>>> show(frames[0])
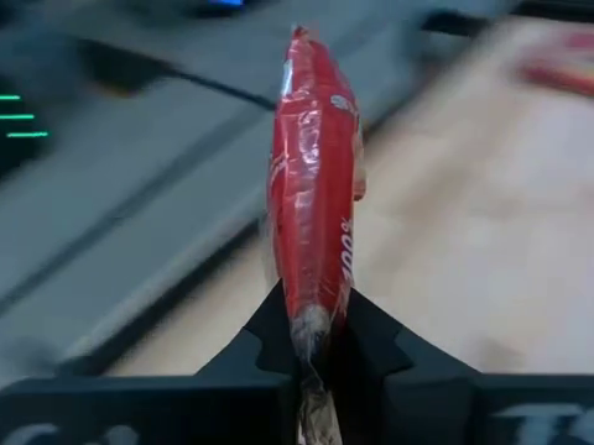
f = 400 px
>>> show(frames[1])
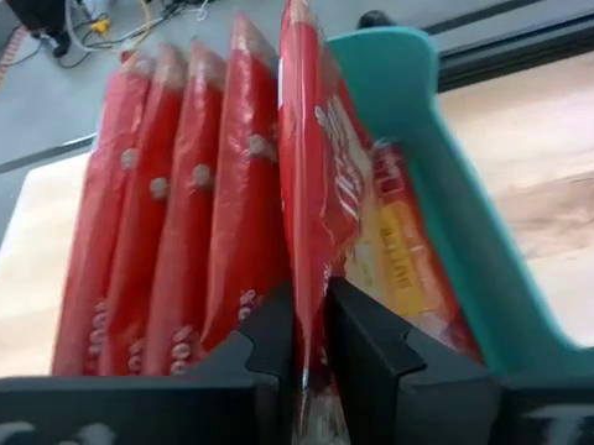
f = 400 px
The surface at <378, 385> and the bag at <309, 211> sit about 4 centimetres from each other.
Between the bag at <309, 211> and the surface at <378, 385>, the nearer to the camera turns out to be the surface at <378, 385>.
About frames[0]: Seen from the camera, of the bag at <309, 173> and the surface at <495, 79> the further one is the surface at <495, 79>.
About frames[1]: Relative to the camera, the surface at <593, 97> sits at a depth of 26 centimetres.
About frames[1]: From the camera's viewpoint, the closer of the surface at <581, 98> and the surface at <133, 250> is the surface at <133, 250>.
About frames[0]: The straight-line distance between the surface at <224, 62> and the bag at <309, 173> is 266 centimetres.
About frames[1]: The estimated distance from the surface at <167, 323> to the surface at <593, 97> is 29 centimetres.
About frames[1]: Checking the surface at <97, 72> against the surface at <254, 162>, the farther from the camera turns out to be the surface at <97, 72>.
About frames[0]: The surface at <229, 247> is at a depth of 38 centimetres.
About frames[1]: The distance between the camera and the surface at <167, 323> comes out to 10 centimetres.
